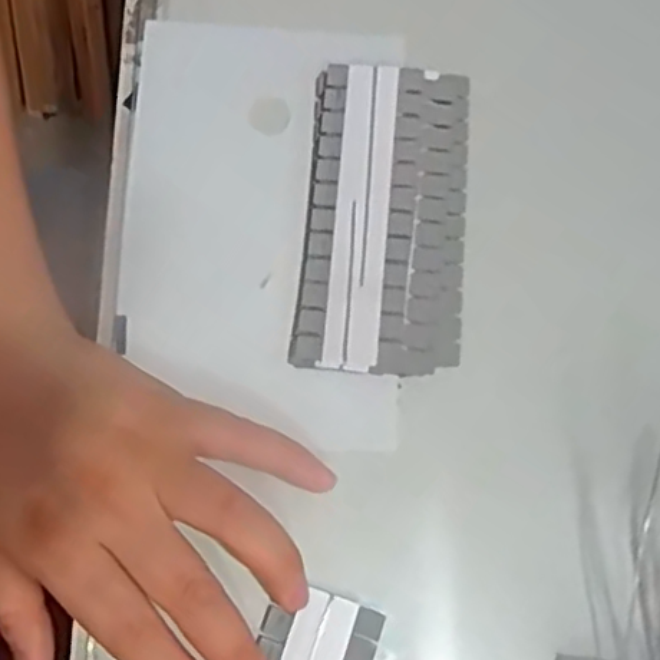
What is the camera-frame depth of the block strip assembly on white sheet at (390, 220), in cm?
31.9
